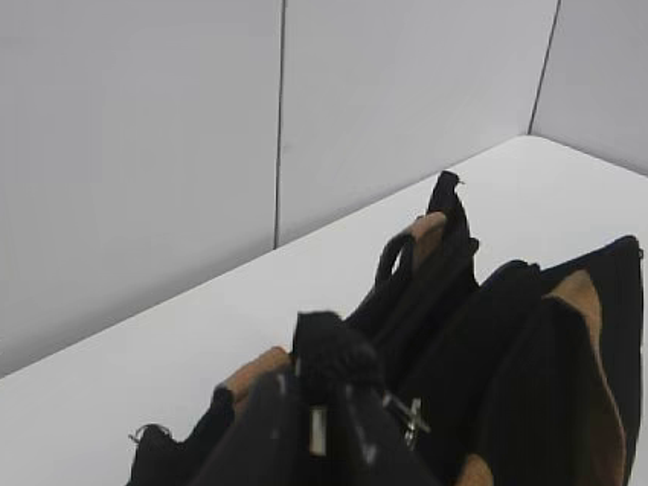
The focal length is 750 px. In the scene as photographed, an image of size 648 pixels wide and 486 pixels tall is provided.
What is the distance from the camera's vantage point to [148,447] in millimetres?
228

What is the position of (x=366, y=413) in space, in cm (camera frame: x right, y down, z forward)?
(0.6, 2.3, 10.2)

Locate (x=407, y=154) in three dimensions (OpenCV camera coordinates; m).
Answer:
(0.088, -0.094, 0.794)

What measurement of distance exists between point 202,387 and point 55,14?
0.833 feet

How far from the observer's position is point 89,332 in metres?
0.57

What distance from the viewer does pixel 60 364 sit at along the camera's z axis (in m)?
0.51

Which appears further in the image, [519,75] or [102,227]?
[519,75]

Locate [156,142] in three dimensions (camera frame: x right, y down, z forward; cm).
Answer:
(-12.2, -7.3, 54.1)

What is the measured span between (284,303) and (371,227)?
14.9 cm

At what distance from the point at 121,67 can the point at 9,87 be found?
0.08 m

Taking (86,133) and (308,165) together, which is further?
(308,165)

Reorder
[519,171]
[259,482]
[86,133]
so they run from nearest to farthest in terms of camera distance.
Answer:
[259,482]
[86,133]
[519,171]

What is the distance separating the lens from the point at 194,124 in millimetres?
561

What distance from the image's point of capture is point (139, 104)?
1.694 ft

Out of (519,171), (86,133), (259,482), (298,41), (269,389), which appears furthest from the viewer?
(519,171)

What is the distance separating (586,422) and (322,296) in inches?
11.89

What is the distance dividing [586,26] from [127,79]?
596mm

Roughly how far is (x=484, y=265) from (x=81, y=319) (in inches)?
13.34

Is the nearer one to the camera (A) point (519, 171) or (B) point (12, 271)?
(B) point (12, 271)

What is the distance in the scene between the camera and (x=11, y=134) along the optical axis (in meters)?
0.46

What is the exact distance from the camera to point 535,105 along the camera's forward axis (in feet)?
3.15

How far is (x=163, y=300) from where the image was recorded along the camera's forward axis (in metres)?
0.62

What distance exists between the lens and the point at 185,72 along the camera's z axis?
534 millimetres
